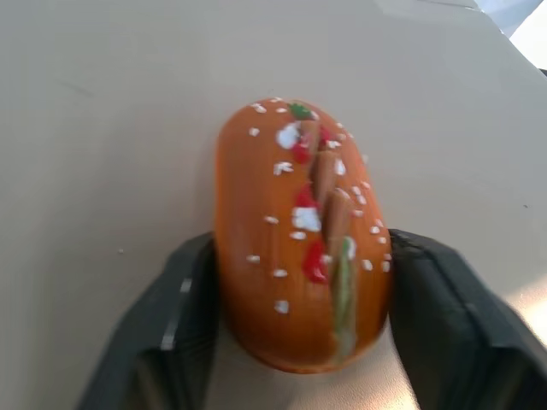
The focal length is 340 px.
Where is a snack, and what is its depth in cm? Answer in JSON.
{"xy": [302, 235], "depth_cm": 7.3}
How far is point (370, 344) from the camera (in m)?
0.08
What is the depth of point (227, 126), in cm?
9.8
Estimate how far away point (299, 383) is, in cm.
8.5
